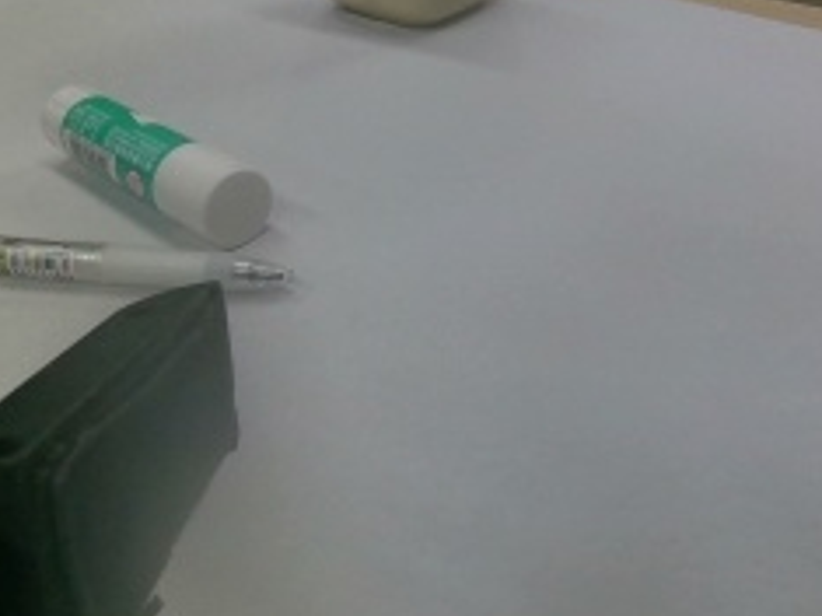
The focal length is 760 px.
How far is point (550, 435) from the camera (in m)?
0.18
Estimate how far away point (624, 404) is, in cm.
18.6
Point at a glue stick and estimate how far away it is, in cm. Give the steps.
Pixel: (204, 190)
Edges: (137, 196), (175, 129)
Size in the image = √((175 - 137)² + (196 - 129)²) = 77 px
Physical size ≈ 2.4 cm
Distance = focal length · physical size / size in the image = 760 · 2.4 / 77 = 23.7 cm
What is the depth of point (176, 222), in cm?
24.4
